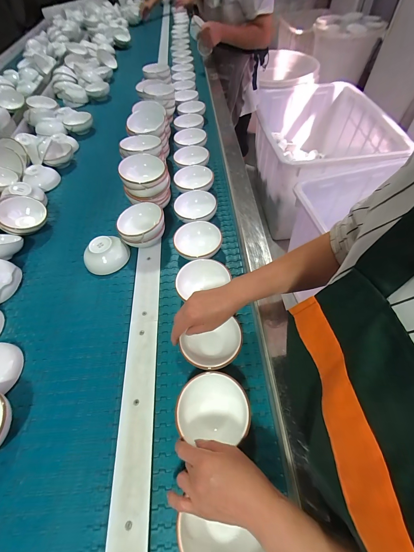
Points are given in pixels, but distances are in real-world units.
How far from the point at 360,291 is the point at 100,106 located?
4.298 ft

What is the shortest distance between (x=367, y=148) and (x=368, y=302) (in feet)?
5.245

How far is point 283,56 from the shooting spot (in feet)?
5.619

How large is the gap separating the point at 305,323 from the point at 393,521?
15.1 cm

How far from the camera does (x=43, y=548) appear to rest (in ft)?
1.064

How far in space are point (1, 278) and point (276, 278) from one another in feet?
1.967

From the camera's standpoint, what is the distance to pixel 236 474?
0.917 feet

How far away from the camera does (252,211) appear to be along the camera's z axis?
0.610 meters

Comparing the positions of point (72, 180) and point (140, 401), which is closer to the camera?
point (140, 401)

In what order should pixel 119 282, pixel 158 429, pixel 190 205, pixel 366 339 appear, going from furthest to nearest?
1. pixel 190 205
2. pixel 119 282
3. pixel 158 429
4. pixel 366 339

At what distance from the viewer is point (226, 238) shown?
0.608m

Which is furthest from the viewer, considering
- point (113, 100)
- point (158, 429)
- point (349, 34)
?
point (349, 34)

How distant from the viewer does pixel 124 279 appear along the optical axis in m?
0.558

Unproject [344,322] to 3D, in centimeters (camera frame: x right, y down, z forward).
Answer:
(11.9, 4.0, 21.2)

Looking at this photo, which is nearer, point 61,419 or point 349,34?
point 61,419

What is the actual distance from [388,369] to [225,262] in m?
0.419

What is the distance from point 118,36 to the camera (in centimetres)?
147.5

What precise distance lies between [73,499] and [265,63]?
1.871 metres

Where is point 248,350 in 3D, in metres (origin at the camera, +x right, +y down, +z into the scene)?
(0.077, 0.138, 0.452)

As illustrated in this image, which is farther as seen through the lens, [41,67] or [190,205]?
[41,67]

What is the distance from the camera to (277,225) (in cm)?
155.4

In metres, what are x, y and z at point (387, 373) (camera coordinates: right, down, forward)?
(0.127, 0.068, 0.172)

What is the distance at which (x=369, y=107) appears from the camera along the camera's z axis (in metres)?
1.298
